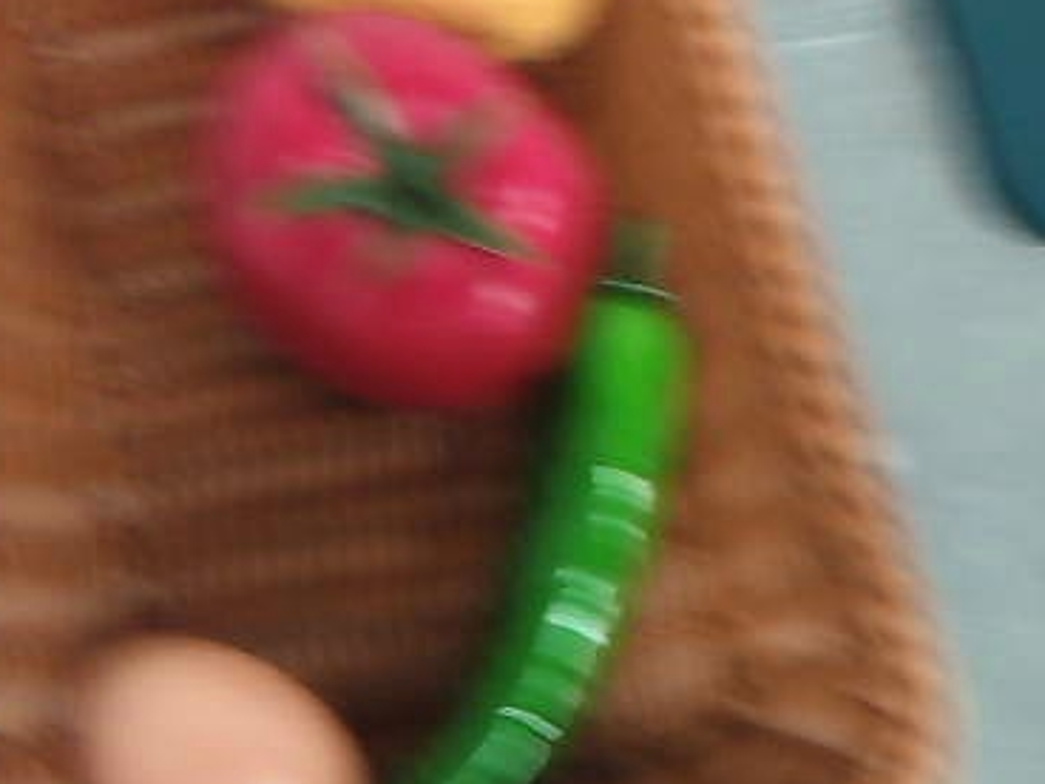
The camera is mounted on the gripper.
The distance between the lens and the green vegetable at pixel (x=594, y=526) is 29 cm.
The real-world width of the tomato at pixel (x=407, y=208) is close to 8 cm.
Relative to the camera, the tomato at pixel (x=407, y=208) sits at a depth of 26 cm.
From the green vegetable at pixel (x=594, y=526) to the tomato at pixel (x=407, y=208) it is 8 cm.
